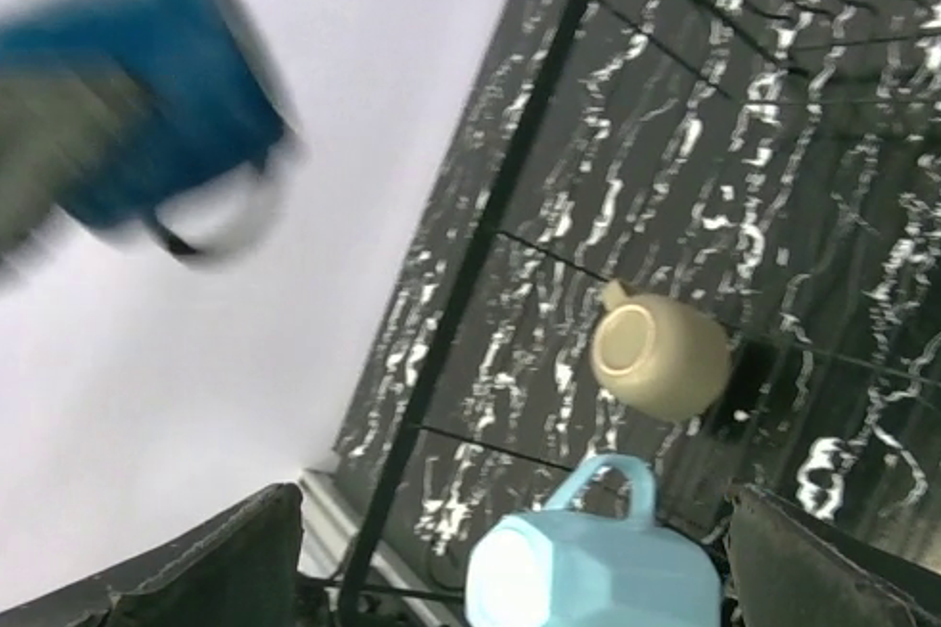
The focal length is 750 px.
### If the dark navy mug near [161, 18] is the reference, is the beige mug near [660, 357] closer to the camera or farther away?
Farther

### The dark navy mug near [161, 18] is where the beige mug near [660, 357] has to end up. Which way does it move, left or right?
Left

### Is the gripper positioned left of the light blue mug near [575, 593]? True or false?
True

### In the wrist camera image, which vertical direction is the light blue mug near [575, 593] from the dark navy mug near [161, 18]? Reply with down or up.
Down

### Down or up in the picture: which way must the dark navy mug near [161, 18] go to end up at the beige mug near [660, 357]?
Down

